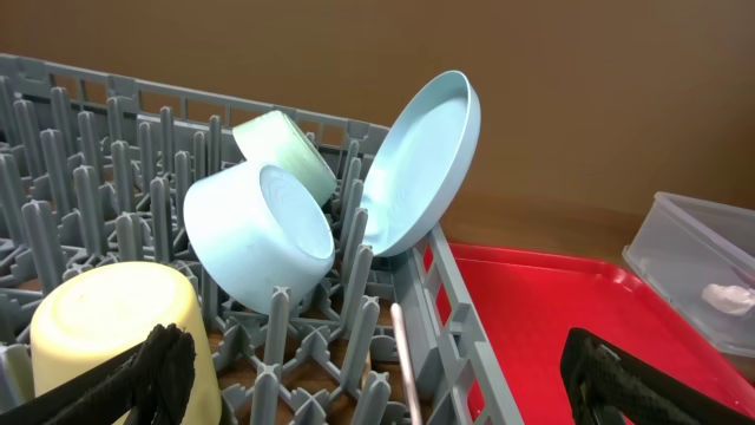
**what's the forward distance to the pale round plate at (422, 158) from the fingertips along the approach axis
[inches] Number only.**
11.5

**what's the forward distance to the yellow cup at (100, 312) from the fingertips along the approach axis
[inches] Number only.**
1.8

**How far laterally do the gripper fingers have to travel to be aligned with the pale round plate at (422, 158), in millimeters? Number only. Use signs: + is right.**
+44

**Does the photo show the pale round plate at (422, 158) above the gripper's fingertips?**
yes

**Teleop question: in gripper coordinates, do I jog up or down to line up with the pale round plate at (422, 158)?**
down

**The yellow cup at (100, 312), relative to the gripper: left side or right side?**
left

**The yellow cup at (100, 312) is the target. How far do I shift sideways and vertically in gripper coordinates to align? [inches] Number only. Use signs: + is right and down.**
[-4.3, +1.1]

